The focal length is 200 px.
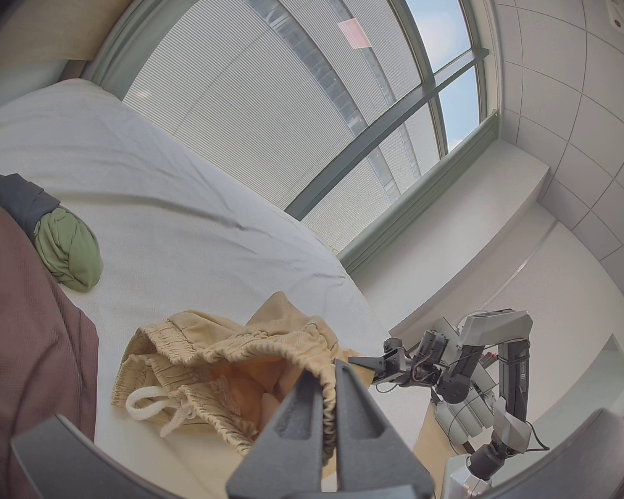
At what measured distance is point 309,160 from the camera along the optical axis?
4.599ft

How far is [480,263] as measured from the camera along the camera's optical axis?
196.7cm

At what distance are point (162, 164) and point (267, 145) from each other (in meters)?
0.785

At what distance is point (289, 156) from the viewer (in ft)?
4.318

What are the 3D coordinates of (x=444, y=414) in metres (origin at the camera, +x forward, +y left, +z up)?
(1.411, -1.395, -1.750)

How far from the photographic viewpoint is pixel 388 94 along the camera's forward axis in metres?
1.244

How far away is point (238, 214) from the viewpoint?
75.3cm

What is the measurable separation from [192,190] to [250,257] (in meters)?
0.308

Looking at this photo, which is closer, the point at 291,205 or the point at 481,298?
the point at 291,205

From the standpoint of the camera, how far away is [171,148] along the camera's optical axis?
0.694 metres

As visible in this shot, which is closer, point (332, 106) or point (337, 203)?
point (332, 106)

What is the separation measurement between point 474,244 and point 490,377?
60.37 inches

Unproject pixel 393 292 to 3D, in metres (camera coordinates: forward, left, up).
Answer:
(1.952, -0.855, -0.454)

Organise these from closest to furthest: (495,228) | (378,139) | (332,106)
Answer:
(332,106), (378,139), (495,228)

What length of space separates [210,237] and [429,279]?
1.974 m

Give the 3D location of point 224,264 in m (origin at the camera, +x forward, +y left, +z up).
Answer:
(0.474, 0.220, -0.035)

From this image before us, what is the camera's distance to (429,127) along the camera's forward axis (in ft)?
4.995

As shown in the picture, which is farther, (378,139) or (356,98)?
(378,139)

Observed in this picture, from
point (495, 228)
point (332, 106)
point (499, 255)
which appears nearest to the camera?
point (332, 106)

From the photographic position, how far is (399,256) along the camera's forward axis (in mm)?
2039

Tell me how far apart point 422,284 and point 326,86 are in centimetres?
190.2

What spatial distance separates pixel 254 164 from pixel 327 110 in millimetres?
610

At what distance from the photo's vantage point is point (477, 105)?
1.519 meters
